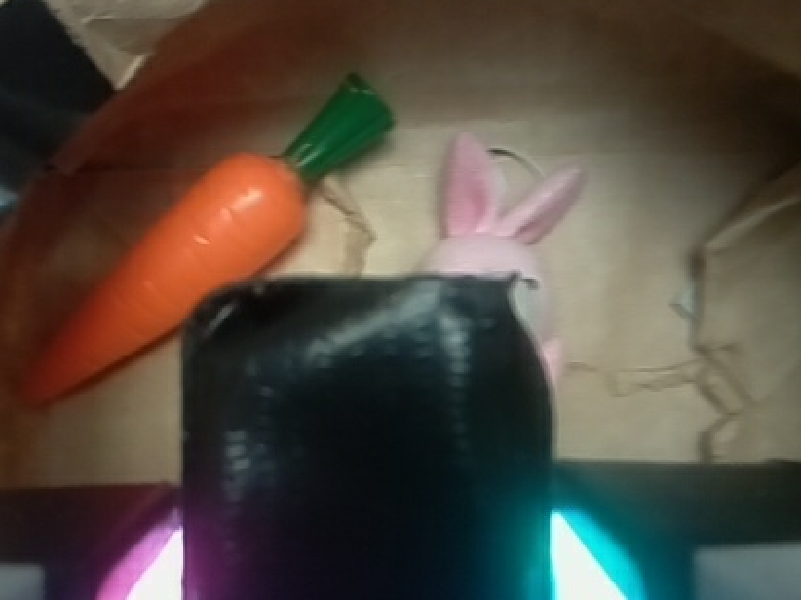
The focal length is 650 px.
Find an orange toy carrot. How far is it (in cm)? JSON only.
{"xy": [186, 267], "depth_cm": 17.0}
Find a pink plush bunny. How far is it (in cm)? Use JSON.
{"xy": [499, 232], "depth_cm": 17.5}
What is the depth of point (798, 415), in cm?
17.7
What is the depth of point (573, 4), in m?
0.17
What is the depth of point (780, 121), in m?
0.18
